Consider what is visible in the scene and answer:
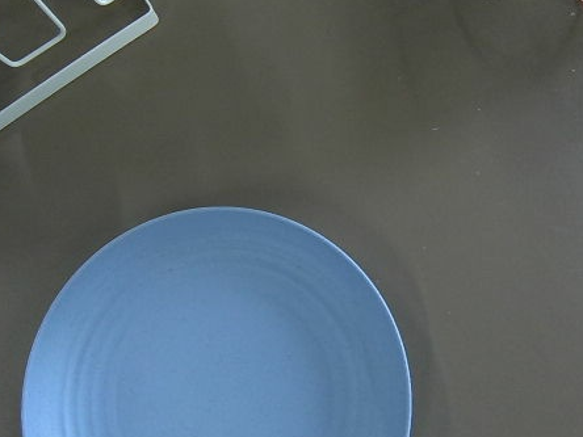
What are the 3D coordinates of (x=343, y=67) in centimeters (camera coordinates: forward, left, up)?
(42.0, -3.6, 10.3)

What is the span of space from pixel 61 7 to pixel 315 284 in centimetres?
27.0

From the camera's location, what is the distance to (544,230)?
0.381 meters

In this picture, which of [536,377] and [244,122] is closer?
[536,377]

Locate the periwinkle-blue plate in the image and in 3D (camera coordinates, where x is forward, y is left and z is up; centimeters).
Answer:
[217, 390], at (37.4, 4.6, -10.6)

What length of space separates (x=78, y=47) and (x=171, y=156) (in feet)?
0.345

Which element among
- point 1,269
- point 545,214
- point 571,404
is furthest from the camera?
point 1,269

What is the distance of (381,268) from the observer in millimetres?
386

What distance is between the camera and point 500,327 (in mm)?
369

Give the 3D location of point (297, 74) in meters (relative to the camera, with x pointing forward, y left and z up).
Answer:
(0.422, -0.004, 0.098)

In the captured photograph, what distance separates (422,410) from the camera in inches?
14.27

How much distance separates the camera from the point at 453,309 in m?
0.375

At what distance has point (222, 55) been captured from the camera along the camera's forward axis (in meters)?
0.431

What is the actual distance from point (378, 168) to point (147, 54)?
180mm

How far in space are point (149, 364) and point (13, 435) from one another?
0.096 meters

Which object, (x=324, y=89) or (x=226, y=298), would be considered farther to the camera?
(x=324, y=89)

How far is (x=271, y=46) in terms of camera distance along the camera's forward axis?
429mm

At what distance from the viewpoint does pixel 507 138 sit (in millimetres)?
398
